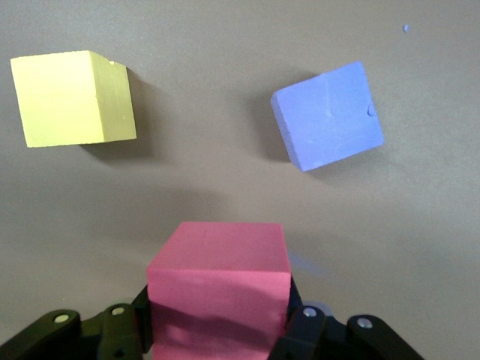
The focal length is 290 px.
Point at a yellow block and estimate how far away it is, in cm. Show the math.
Pixel: (73, 94)
Endpoints: (68, 52), (78, 143)
Span in pixels = √((78 − 68)² + (143 − 52)²) = 92 px
Physical span ≈ 6.2 cm
Depth = focal length × physical span ÷ span in pixels = 290 × 6.2 ÷ 92 = 19.5 cm
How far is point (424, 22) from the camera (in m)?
0.235
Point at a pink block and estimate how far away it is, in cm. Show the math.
Pixel: (219, 275)
Endpoints: (148, 291), (289, 291)
Span in pixels = 289 − 148 = 141 px
Physical span ≈ 5.8 cm
Depth = focal length × physical span ÷ span in pixels = 290 × 5.8 ÷ 141 = 11.9 cm
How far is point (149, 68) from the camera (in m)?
0.253
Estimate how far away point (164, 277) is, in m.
0.118
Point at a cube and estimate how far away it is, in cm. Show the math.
Pixel: (325, 114)
Endpoints: (314, 77), (342, 158)
Span in pixels = √((342 − 314)² + (158 − 77)²) = 86 px
Physical span ≈ 5.8 cm
Depth = focal length × physical span ÷ span in pixels = 290 × 5.8 ÷ 86 = 19.6 cm
